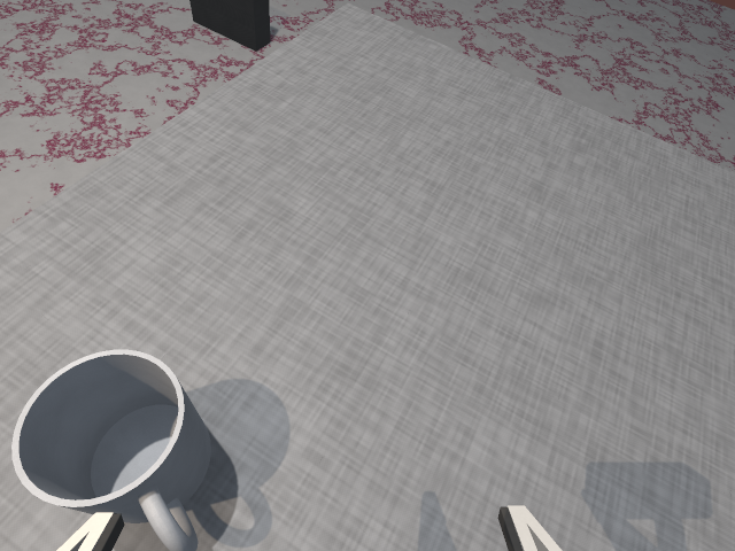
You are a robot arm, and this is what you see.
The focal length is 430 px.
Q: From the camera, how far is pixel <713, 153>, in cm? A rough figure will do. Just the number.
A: 198
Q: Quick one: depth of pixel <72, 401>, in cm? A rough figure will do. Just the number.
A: 26
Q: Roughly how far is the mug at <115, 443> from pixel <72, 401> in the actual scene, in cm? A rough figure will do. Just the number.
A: 7
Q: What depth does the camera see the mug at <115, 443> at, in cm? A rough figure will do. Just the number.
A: 31
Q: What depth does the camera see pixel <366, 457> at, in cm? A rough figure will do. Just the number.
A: 33
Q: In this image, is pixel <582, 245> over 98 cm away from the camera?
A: No
